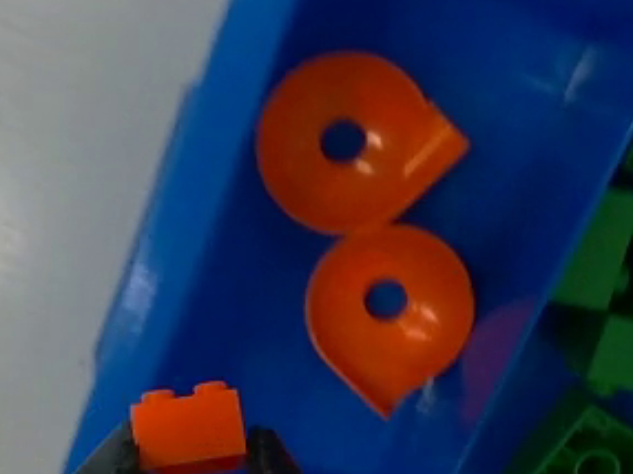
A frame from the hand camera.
Across, is the round orange plastic lego at pixel (346,187) bigger than 2 centimeters? Return a boolean.
True

